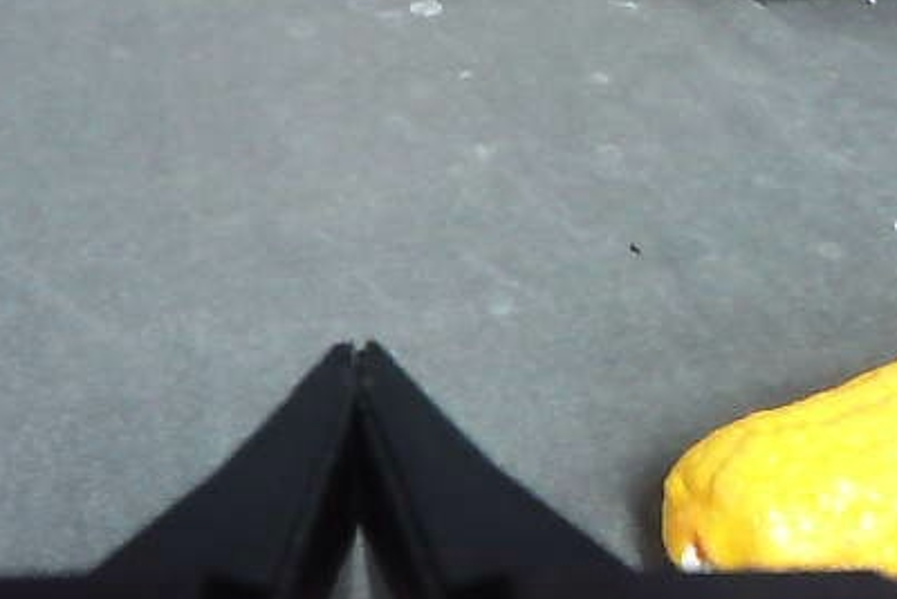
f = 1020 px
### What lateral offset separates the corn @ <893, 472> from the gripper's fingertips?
Right: 10.9 centimeters

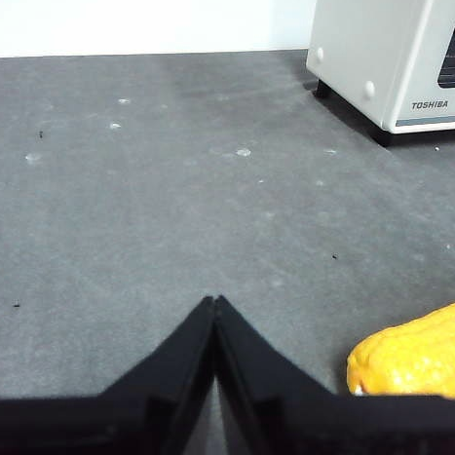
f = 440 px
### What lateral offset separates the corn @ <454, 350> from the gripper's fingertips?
Right: 11.3 centimeters

